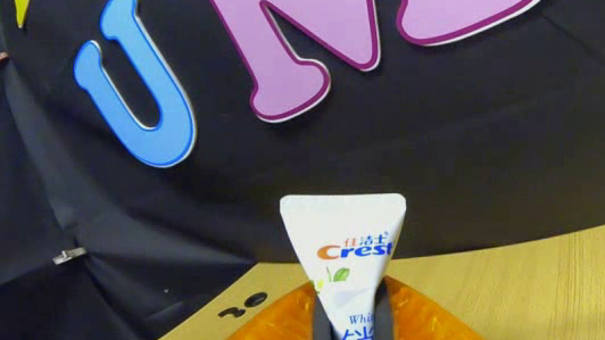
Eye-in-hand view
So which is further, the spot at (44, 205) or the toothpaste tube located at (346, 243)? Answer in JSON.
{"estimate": "spot at (44, 205)"}
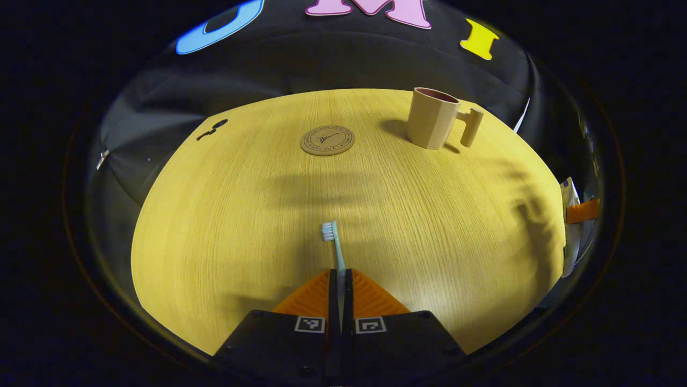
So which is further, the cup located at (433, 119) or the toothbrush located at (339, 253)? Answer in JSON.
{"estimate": "cup"}
